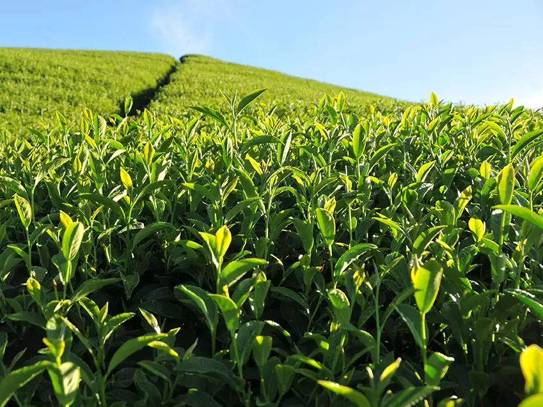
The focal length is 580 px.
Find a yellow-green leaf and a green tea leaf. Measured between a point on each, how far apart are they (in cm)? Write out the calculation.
Yellow-green leaf: pixel (426, 284), depth ≈ 44.4 cm
Green tea leaf: pixel (131, 349), depth ≈ 45.9 cm
Gap across the image ≈ 23.5 cm
Depth gap = 45.9 - 44.4 = 1.5 cm
Distance = √(gap across the image² + depth gap²) = √(23.5² + 1.5²) = 23.5 cm
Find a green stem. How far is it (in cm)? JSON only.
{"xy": [424, 340], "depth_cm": 46.2}
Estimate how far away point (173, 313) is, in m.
0.619
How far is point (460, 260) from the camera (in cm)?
55.7
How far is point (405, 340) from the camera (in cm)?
58.8
